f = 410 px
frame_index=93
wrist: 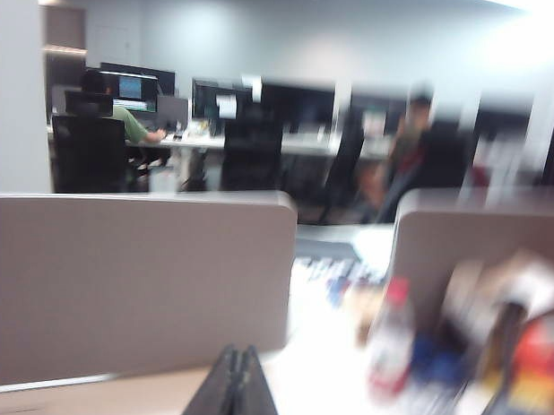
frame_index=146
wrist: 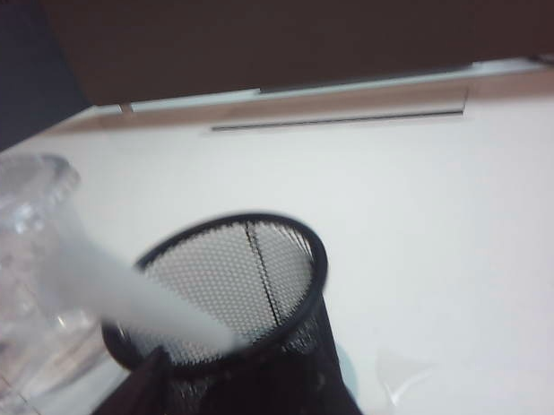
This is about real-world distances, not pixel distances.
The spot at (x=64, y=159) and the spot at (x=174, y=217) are 39.1cm apart.
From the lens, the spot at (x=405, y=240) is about 30.8cm away.
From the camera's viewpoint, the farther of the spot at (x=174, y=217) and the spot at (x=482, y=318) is the spot at (x=174, y=217).
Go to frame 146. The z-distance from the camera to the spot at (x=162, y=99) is 84.5cm.
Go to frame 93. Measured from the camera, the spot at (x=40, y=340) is 67.3cm away.
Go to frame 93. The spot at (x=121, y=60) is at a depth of 450.6cm.
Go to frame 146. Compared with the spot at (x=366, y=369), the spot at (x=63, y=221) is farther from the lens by 24.4cm.
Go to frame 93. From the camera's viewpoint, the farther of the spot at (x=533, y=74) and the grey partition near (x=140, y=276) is the spot at (x=533, y=74).
